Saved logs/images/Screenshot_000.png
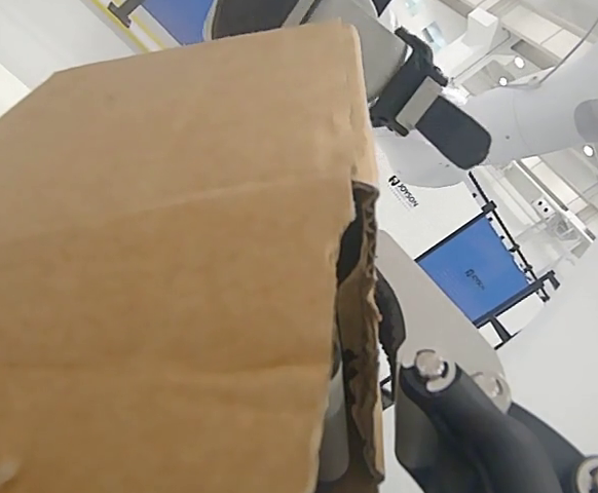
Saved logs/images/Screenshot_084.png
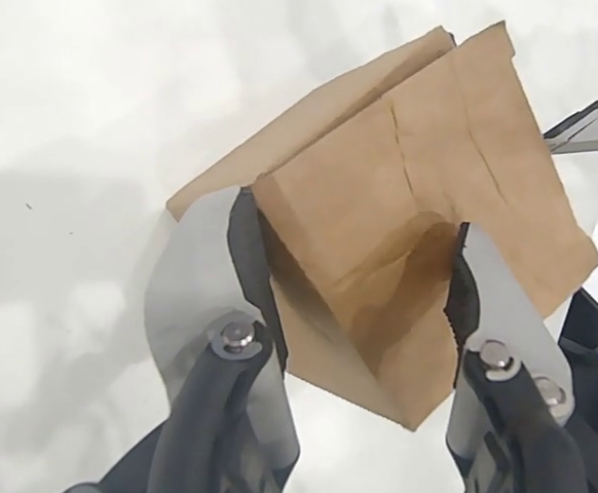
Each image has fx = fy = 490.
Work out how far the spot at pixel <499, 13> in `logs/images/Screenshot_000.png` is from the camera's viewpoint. 5.95 metres
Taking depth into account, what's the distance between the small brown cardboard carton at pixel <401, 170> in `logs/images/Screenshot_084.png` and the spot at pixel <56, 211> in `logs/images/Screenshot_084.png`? 0.11 metres
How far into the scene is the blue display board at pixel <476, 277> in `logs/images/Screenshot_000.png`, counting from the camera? 3.93 metres
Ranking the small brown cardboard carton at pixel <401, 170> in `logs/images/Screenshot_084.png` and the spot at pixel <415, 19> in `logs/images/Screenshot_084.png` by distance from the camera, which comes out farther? The spot at pixel <415, 19> in `logs/images/Screenshot_084.png`
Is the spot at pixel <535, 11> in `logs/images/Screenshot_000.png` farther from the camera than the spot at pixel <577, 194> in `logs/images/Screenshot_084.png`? Yes
